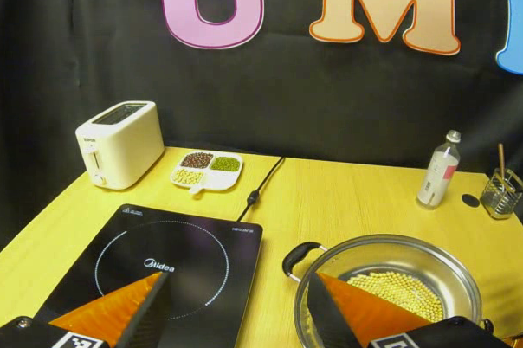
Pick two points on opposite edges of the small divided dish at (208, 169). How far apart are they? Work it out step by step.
Physical size: about 15.7 cm
Opposite edges: (176, 166), (239, 174)
Size in the image = sqrt((239 - 176)^2 + (174 - 166)^2) = 64 px
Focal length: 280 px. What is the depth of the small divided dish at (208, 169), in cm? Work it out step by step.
Distance = focal length * physical size / size in the image = 280 * 15.7 / 64 = 68.7 cm
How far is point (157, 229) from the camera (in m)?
0.42
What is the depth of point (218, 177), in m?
0.63
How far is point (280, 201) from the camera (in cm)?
56.3
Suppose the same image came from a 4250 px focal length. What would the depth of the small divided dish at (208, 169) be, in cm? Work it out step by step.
Distance = focal length * physical size / size in the image = 4250 * 15.7 / 64 = 1042.6 cm
